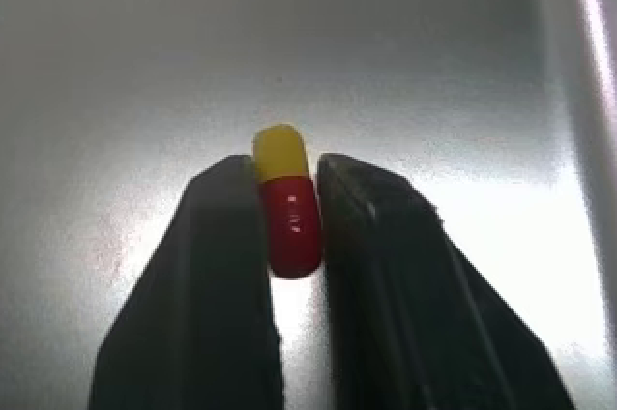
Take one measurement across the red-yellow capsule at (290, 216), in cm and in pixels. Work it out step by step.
Physical span ≈ 2.1 cm
Edges: (277, 124), (300, 277)
Span in the image = √((300 - 277)² + (277 - 124)²) = 155 px
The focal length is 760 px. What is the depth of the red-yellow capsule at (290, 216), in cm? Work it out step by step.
Distance from the camera = focal length · physical span / span in the image = 760 · 2.1 / 155 = 10.3 cm
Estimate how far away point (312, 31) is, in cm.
11.8
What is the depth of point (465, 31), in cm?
11.6
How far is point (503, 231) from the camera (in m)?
0.102
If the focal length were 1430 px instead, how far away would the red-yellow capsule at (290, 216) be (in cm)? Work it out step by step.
Distance from the camera = focal length · physical span / span in the image = 1430 · 2.1 / 155 = 19.4 cm
